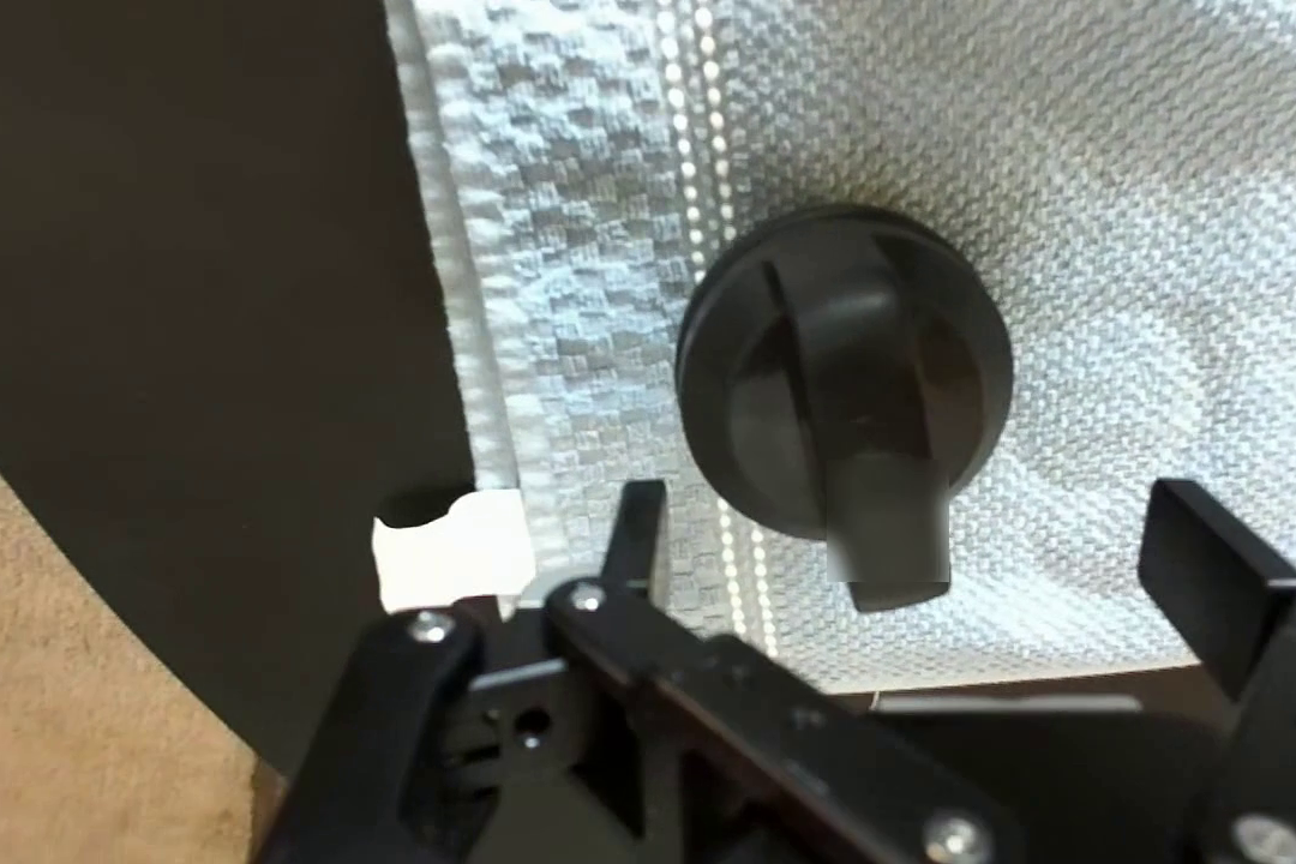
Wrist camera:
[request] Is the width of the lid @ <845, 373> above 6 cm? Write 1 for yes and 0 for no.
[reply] 1
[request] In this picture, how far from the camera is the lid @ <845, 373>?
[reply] I'd say 6.7 in.
